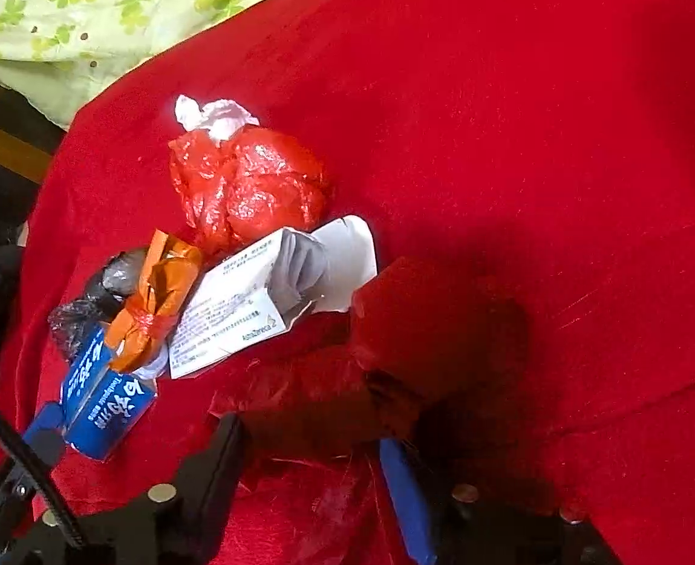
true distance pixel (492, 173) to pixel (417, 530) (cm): 12.1
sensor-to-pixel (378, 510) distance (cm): 10.3
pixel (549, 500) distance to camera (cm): 8.0
